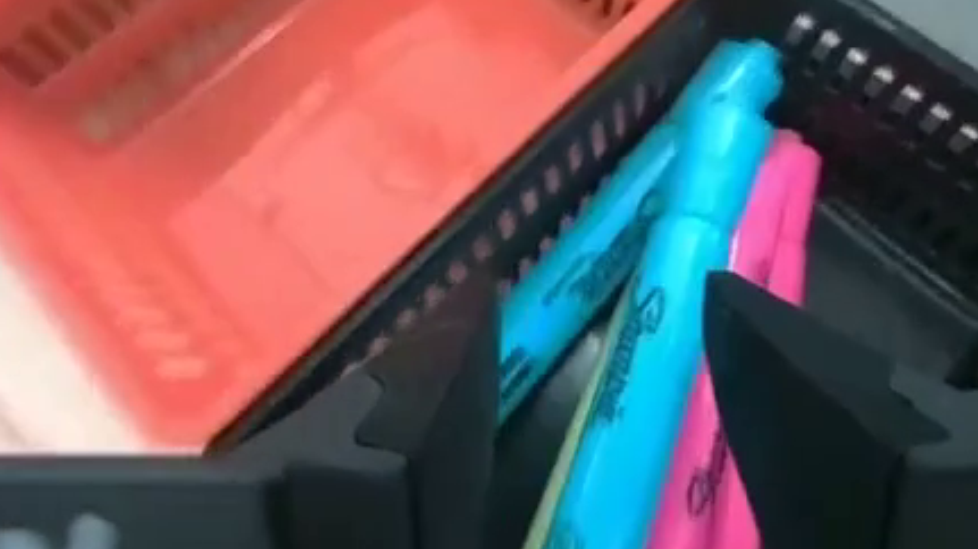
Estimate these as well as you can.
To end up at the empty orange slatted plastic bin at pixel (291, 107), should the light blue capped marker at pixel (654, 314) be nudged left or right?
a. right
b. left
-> b
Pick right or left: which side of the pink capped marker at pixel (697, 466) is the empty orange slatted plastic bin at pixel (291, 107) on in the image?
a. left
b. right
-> a
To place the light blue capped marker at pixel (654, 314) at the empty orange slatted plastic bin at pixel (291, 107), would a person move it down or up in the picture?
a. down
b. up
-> b
